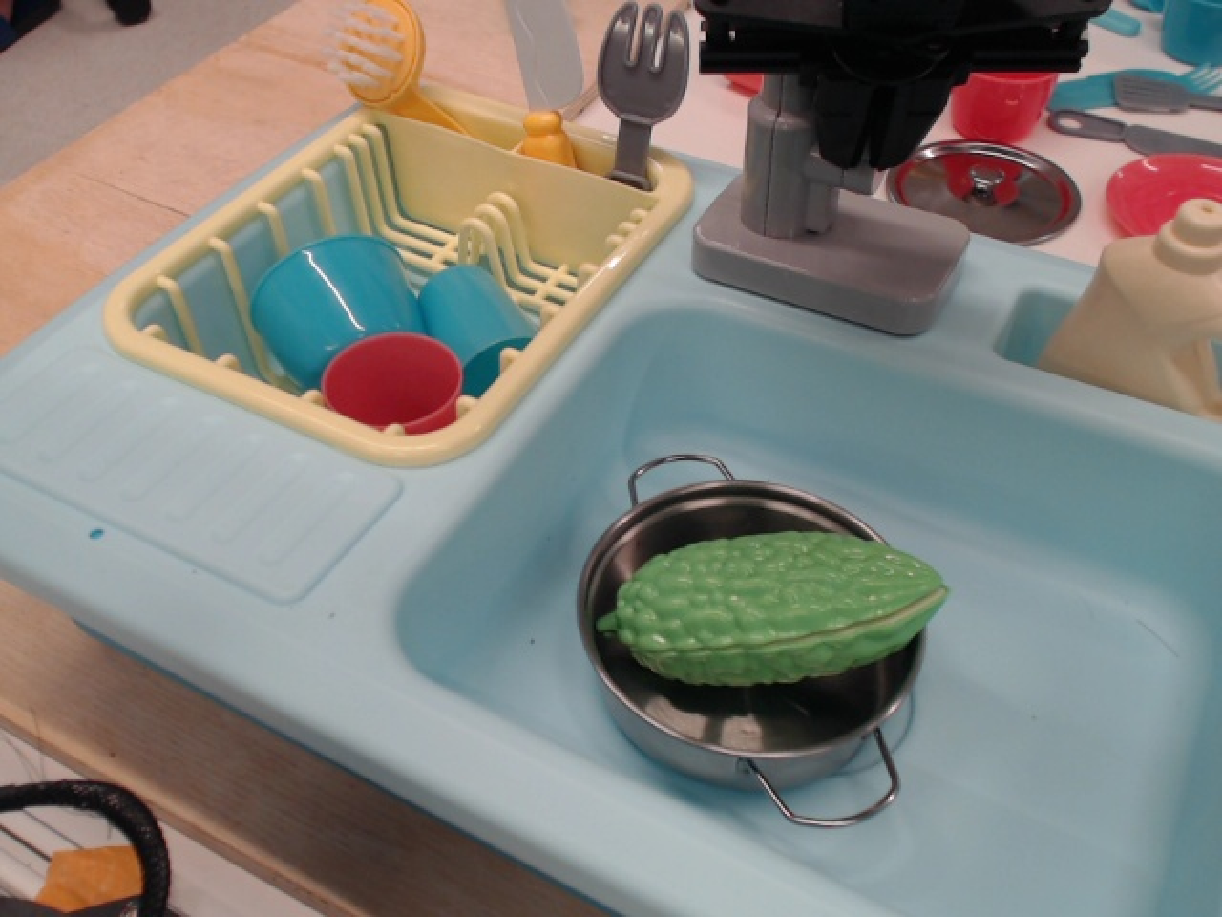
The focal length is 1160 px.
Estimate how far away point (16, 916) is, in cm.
25.9
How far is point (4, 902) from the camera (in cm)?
26.1
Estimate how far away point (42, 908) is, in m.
0.260
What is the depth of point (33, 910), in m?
0.260
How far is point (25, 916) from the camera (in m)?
0.259
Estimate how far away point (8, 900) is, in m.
0.261
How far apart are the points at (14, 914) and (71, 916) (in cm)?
1.3
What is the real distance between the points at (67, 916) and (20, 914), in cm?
1.1
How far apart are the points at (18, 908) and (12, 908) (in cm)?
0.1
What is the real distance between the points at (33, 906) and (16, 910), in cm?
0.4
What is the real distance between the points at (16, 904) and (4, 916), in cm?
0.3
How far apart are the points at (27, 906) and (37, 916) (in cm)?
0.4
